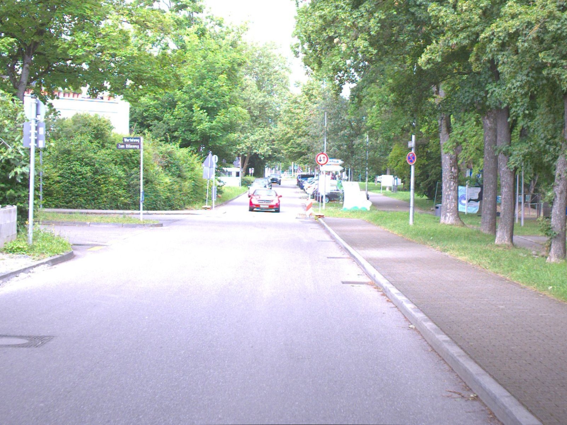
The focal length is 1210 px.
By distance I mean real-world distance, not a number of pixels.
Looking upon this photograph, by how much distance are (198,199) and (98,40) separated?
2501 cm

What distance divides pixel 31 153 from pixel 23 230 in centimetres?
240

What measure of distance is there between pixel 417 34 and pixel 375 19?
3.57 ft

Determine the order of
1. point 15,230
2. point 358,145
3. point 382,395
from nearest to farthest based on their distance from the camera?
point 382,395, point 15,230, point 358,145

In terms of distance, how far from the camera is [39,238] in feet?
73.8

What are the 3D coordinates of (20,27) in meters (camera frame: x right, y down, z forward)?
(-8.79, -6.15, 40.62)

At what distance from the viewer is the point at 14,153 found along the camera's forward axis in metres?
24.7

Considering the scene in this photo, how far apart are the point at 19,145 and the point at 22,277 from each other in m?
7.36

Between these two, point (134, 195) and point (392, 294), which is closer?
point (392, 294)

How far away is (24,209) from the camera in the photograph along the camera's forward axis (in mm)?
23614

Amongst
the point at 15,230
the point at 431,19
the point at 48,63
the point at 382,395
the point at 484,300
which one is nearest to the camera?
the point at 382,395

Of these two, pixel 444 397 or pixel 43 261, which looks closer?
pixel 444 397

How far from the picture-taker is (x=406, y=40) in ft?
89.1

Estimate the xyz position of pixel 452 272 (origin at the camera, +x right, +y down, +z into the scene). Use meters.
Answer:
(2.84, 0.99, 20.36)

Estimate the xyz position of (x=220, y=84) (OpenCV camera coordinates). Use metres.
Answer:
(-4.03, -8.15, 77.98)

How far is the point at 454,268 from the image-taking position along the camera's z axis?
21.3m

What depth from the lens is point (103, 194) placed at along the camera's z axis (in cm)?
5326

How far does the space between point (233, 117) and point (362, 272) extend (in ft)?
183

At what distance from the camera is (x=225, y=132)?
253 feet

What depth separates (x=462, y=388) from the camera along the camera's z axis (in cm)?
934

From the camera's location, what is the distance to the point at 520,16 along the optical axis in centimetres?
1862

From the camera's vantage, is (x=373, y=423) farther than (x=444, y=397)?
No

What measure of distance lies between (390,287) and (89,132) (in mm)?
36917
